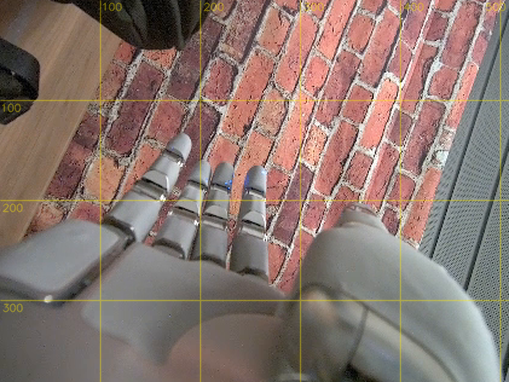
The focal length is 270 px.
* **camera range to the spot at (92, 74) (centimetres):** 48.4
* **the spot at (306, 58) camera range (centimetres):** 66.8
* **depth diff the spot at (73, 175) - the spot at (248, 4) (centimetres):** -10.8
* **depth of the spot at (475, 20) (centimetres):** 80.9
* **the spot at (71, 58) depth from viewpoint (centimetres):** 40.2
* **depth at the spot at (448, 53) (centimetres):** 78.7
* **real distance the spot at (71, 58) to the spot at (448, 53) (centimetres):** 91.1
